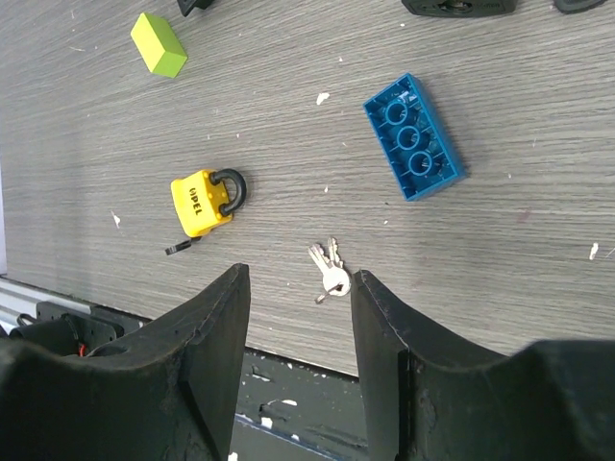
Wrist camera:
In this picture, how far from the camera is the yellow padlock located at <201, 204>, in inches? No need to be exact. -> Around 13 in.
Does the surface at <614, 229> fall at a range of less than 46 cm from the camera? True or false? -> true
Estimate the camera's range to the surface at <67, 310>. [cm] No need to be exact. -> I'd estimate 51 cm.
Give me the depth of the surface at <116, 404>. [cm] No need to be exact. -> Roughly 5 cm from the viewpoint.
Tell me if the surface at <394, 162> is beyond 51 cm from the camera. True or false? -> false
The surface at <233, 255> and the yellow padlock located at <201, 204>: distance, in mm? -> It's about 51 mm.
